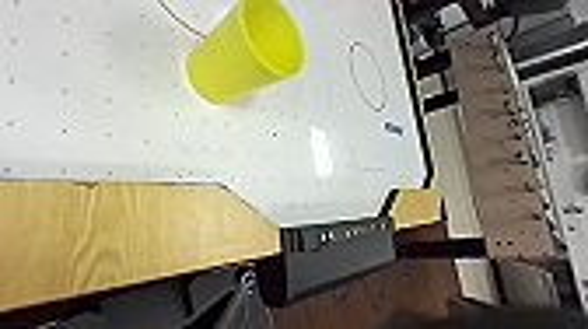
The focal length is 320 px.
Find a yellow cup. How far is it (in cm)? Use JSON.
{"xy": [250, 54], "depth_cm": 22.6}
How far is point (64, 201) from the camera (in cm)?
17.5
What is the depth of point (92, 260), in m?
0.178
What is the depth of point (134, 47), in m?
0.245
